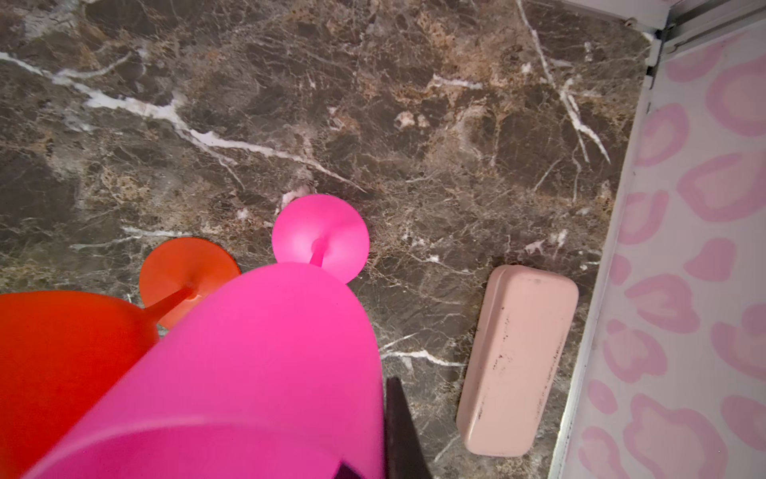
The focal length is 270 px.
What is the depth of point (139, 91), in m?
0.186
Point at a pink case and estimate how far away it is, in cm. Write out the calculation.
Location: (530, 298)
Edge pixels: (490, 455), (538, 270)
Apparent size = √((538 - 490)² + (455 - 270)²) = 191 px
Actual size ≈ 16.4 cm
Depth = focal length · actual size / apparent size = 270 · 16.4 / 191 = 23.2 cm
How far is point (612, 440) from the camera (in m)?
0.313
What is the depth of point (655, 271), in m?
0.282
